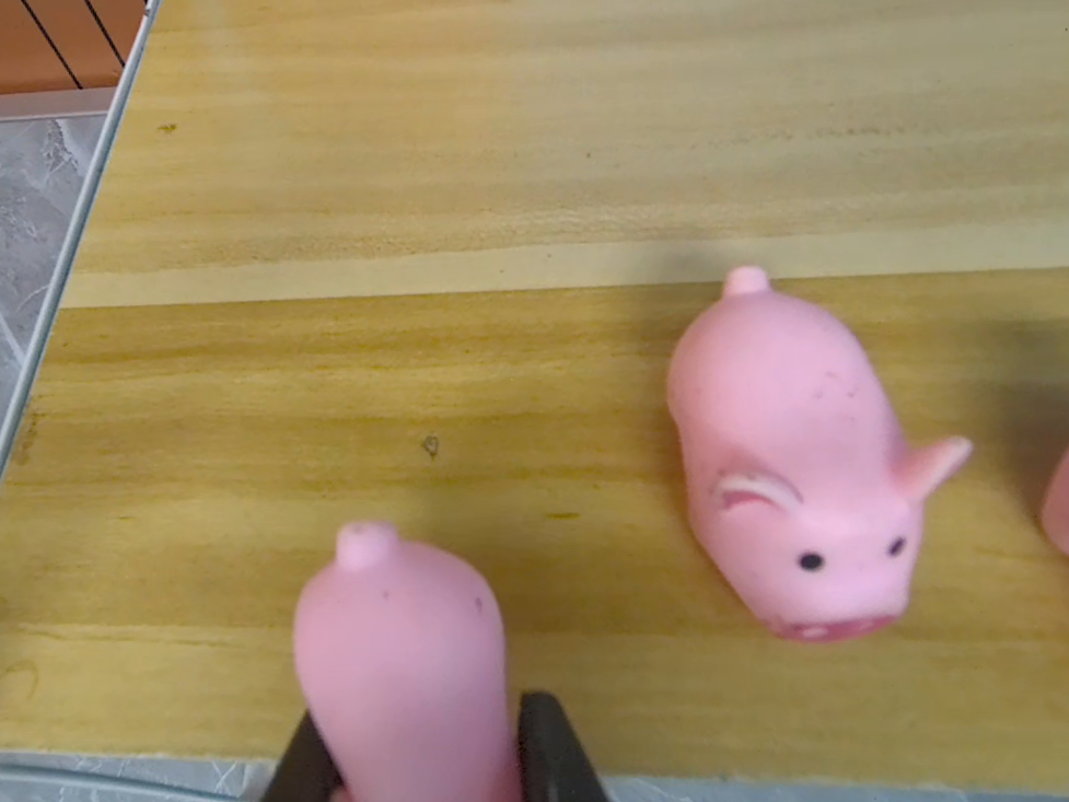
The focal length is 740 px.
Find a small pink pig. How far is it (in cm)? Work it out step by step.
Location: (811, 484)
Endpoints: (711, 554), (876, 378)
Apparent span = √((876 − 711)² + (554 − 378)²) = 241 px
Actual span ≈ 3.3 cm
Depth = focal length × actual span ÷ apparent span = 740 × 3.3 ÷ 241 = 10.1 cm
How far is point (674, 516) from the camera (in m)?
0.12
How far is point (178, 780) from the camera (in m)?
0.26
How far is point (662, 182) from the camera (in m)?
0.16
